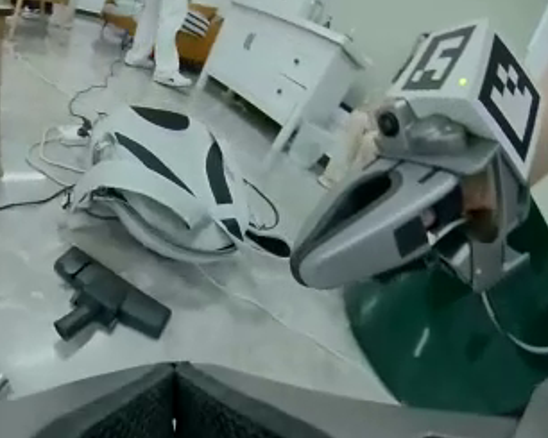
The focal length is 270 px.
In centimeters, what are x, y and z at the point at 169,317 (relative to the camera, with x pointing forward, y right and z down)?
(47.4, -19.2, 19.3)

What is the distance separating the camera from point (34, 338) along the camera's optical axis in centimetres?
28.9

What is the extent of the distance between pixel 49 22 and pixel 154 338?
355.5 cm

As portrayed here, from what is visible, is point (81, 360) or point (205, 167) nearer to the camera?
point (81, 360)

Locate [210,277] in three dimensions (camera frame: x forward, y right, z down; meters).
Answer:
(0.656, -0.153, 0.149)

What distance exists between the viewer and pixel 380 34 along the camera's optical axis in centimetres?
194.1

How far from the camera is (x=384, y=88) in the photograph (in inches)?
79.37

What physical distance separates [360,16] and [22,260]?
261.9 cm

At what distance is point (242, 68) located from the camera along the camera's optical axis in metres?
1.869

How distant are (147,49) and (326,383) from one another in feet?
7.706

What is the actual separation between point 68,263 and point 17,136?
0.554 m

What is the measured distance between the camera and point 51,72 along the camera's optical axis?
1013 mm

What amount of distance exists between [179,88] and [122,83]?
555 mm

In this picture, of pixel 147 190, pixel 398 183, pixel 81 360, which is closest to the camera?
pixel 398 183

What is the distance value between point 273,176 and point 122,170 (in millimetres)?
1067

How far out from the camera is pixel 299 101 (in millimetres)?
1726

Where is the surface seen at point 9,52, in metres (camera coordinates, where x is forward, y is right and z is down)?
(0.959, -1.466, -1.085)

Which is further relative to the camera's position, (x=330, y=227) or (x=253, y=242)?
(x=253, y=242)

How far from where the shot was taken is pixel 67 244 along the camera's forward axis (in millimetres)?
452

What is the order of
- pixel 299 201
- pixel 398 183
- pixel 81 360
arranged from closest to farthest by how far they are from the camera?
pixel 398 183 → pixel 81 360 → pixel 299 201

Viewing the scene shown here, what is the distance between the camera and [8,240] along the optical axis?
0.359 m

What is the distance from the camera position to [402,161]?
0.600 ft

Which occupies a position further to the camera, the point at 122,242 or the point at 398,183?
the point at 122,242
